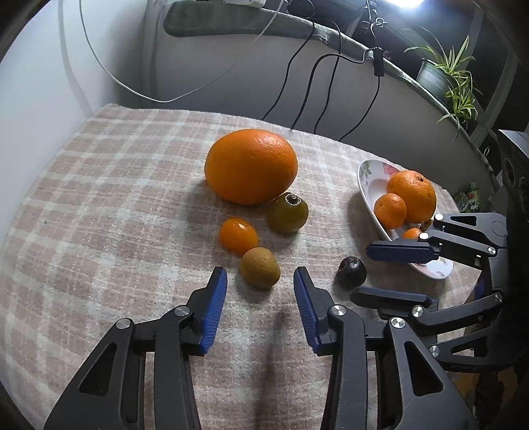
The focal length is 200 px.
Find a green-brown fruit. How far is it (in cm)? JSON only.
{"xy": [286, 212], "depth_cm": 15.0}
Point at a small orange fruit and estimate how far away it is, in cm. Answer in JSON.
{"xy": [238, 235], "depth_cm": 13.7}
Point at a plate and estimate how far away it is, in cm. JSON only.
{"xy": [370, 178], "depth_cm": 22.1}
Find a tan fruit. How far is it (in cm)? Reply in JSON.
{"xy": [260, 266], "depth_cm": 12.2}
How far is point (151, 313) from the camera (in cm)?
10.1
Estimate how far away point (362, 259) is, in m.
0.168
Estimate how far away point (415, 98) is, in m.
0.321
